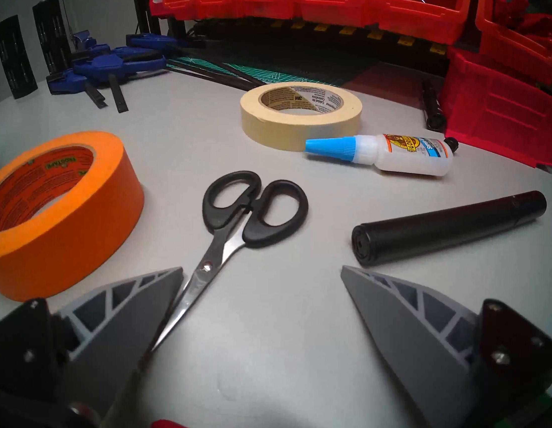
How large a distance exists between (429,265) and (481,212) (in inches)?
1.87

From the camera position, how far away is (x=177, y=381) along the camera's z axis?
86 millimetres

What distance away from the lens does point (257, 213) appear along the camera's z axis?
0.465 ft

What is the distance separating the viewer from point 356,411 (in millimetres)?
80

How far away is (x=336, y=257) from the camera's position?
12.8 centimetres

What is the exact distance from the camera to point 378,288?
0.087 m

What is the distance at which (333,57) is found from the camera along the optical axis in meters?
0.458

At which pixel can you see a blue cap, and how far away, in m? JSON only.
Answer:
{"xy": [332, 149], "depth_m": 0.181}

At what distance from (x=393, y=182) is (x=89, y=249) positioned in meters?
0.195

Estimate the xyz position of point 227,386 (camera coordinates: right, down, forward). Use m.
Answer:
(-0.018, 0.066, 0.086)

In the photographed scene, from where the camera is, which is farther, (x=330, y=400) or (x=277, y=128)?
(x=277, y=128)

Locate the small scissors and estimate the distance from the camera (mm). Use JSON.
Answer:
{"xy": [243, 225], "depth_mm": 140}

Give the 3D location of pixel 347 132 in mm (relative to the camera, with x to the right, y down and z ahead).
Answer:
(61, -69, 201)

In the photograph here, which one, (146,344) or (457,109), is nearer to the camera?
(146,344)

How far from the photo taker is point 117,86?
307 mm

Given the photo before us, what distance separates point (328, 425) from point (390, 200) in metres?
0.131

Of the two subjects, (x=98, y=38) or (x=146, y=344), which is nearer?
(x=146, y=344)

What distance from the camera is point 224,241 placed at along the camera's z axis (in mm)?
131

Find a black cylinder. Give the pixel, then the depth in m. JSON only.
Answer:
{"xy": [446, 228], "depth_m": 0.123}

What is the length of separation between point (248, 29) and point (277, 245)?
2.277 ft
